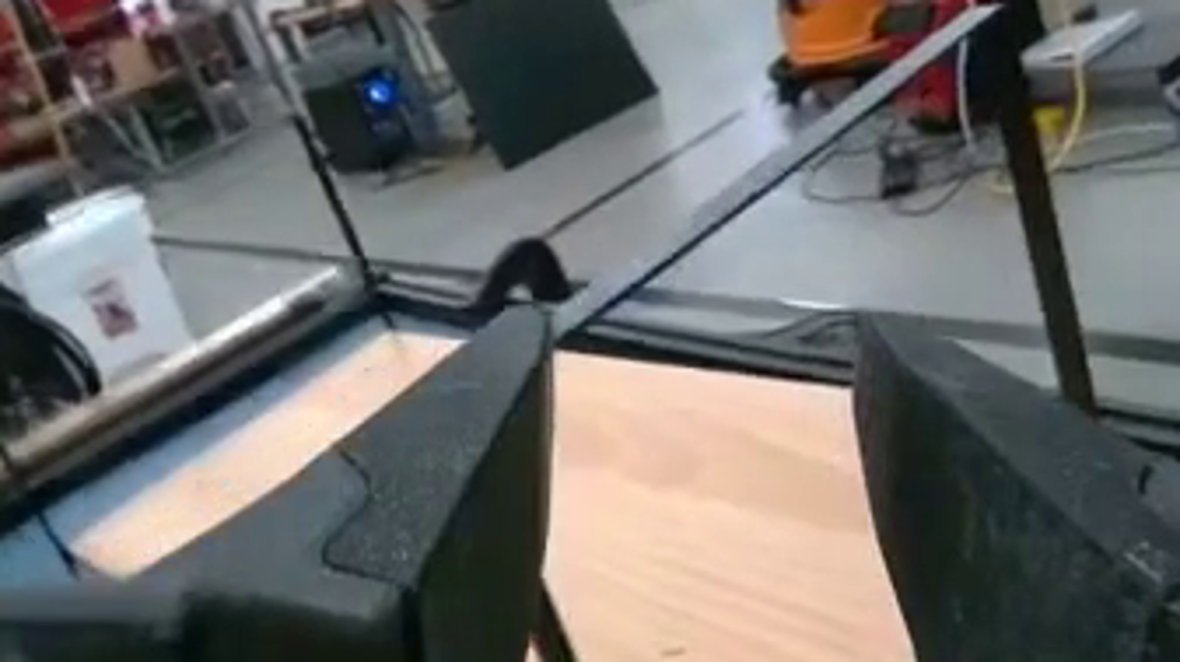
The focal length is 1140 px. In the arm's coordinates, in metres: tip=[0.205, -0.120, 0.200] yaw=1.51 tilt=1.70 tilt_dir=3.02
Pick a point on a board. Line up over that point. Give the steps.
Board: at (691, 492)
Going straight down, the gripper lands: below the picture
Offset right in the picture ≈ -0.037 m
Offset up in the picture ≈ 0.260 m
Picture right, in the arm's axes = (cos(yaw), sin(yaw)) = (cos(1.51), sin(1.51)) = (0.061, 0.998)
Picture up, in the arm's axes = (-sin(yaw), cos(yaw)) = (-0.998, 0.061)
Move = offset right × picture right + offset up × picture up = -0.037 × (0.061, 0.998) + 0.260 × (-0.998, 0.061) = (-0.262, -0.021) m
Goal = tip + move = (0.205, -0.120) + (-0.262, -0.021) = (-0.057, -0.141) m
Distance to move = √((-0.262)² + (-0.021)²) = 0.263 m
Lined up already (within 0.02 m)? 0.263 ≥ 0.02, so no
